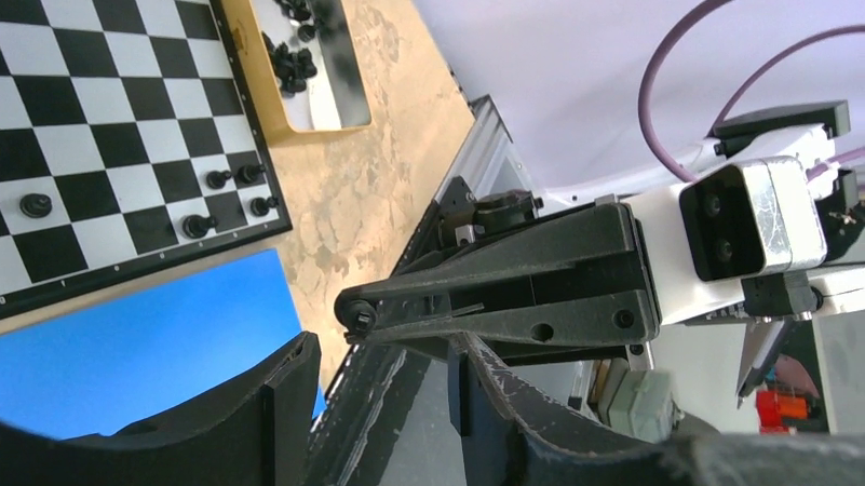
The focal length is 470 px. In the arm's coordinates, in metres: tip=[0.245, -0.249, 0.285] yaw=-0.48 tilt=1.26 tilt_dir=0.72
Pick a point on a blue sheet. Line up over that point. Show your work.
Blue sheet: pixel (93, 369)
Where the gripper would land: (114, 363)
Error right in the image ≈ -0.011 m
Error up in the image ≈ -0.005 m
Image right, in the arm's axes = (cos(yaw), sin(yaw)) = (cos(-0.48), sin(-0.48)) = (0.887, -0.462)
Image up, in the arm's axes = (-sin(yaw), cos(yaw)) = (0.462, 0.887)
Move = error right × image right + error up × image up = -0.011 × (0.887, -0.462) + (-0.005) × (0.462, 0.887) = (-0.012, 0.001) m
New position = tip + move = (0.245, -0.249) + (-0.012, 0.001) = (0.233, -0.248) m
Distance to move = √((-0.012)² + 0.001²) = 0.012 m
Lined up before moving (within 0.02 m)? 0.012 < 0.02, so yes
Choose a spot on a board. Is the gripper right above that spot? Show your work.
Board: pixel (103, 113)
Where the gripper would land: (114, 363)
Error right in the image ≈ -0.039 m
Error up in the image ≈ 0.169 m
Image right, in the arm's axes = (cos(yaw), sin(yaw)) = (cos(-0.48), sin(-0.48)) = (0.887, -0.462)
Image up, in the arm's axes = (-sin(yaw), cos(yaw)) = (0.462, 0.887)
Move = error right × image right + error up × image up = -0.039 × (0.887, -0.462) + 0.169 × (0.462, 0.887) = (0.043, 0.168) m
New position = tip + move = (0.245, -0.249) + (0.043, 0.168) = (0.288, -0.081) m
Distance to move = √(0.043² + 0.168²) = 0.173 m
Lined up (within 0.02 m)? 0.173 ≥ 0.02, so no
